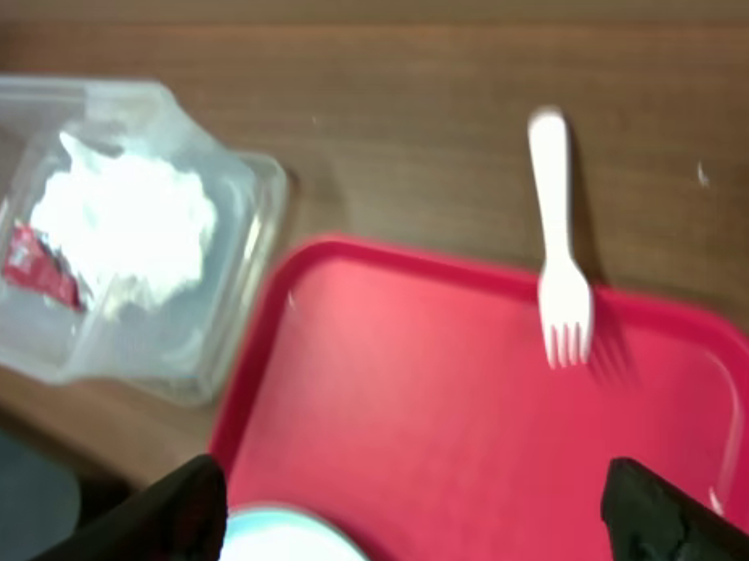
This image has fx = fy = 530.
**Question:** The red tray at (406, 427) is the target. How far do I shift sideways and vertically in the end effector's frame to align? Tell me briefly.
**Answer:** You'd move 0.5 centimeters left and 13.2 centimeters down.

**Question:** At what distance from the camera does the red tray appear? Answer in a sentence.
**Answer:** The photo places the red tray at a depth of 31.0 centimeters.

